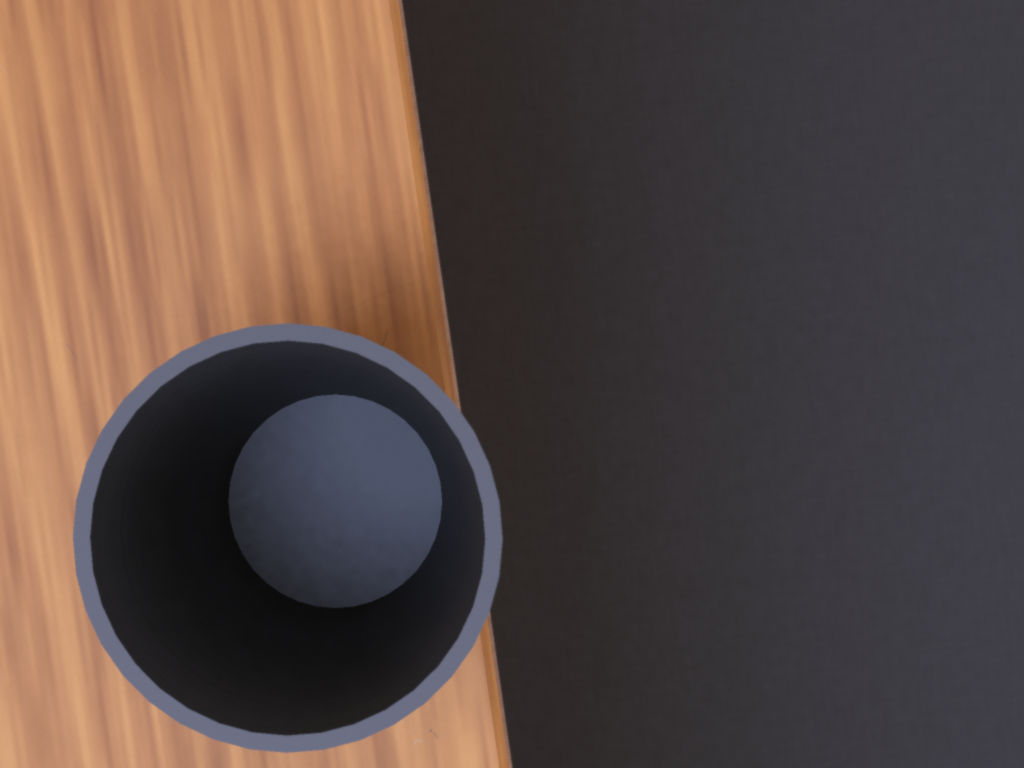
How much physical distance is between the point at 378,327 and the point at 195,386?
9.4 cm

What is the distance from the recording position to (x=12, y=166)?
533 mm

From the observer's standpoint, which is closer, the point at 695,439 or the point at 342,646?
the point at 342,646

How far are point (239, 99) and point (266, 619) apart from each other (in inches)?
4.52

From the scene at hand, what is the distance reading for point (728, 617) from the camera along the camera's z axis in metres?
1.24

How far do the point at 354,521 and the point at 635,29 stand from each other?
745 millimetres

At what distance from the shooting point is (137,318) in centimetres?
53.4

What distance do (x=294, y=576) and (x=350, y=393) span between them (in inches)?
1.67

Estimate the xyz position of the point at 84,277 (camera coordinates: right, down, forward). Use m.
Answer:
(-0.093, -0.023, 0.534)

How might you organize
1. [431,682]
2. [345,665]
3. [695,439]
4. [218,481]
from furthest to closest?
[695,439], [218,481], [345,665], [431,682]

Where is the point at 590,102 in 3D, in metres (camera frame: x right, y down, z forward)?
(0.040, -0.143, 1.238)

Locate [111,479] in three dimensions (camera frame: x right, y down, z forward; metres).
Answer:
(-0.071, 0.017, 0.433)

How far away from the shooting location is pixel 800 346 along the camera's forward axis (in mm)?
1239

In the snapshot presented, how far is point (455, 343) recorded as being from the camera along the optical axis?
1240 millimetres

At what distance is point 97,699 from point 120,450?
0.12 m

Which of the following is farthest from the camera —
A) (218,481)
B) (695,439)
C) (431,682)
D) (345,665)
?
(695,439)

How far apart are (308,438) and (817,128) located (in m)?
0.75

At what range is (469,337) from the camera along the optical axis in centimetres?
124.0

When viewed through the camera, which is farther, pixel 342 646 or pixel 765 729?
pixel 765 729

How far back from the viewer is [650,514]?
124.1 cm

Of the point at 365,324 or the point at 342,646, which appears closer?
the point at 342,646

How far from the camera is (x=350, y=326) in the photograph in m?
0.53

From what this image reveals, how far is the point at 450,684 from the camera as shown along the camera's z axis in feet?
1.75
